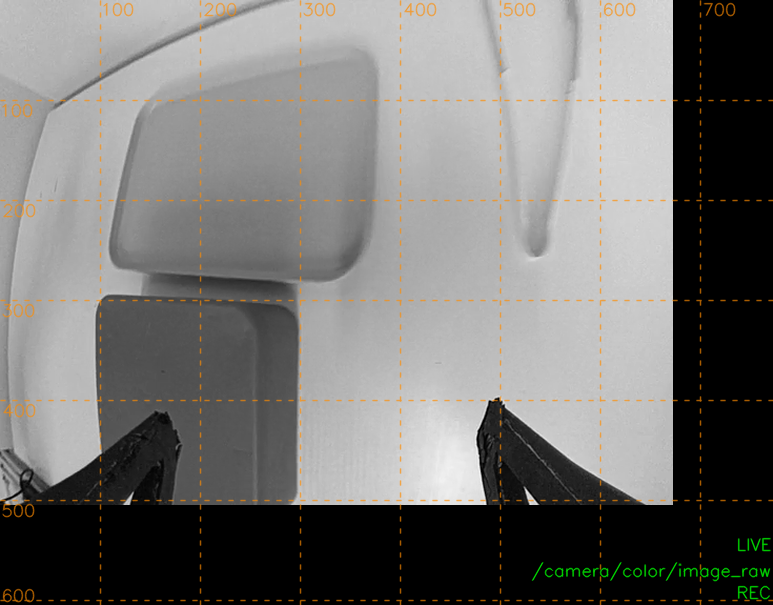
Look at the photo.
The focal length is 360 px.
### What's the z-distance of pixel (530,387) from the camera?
From where the picture was taken, pixel (530,387) is about 214 mm away.

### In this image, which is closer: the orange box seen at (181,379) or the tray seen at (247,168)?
Comparing the orange box seen at (181,379) and the tray seen at (247,168), the smaller distance from the camera belongs to the orange box.

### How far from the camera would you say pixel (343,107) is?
Pixel (343,107) is at a depth of 299 mm.

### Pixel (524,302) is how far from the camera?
The distance between the lens and pixel (524,302) is 227 mm.

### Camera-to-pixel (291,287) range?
Pixel (291,287) appears at a camera distance of 291 mm.

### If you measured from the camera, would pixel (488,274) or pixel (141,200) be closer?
Of pixel (141,200) and pixel (488,274), the one nearer the lens is pixel (488,274).

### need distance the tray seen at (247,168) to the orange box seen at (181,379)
A straight line from the tray seen at (247,168) to the orange box seen at (181,379) would be 194 mm long.

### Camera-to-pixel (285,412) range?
The distance from the camera to pixel (285,412) is 251 mm.

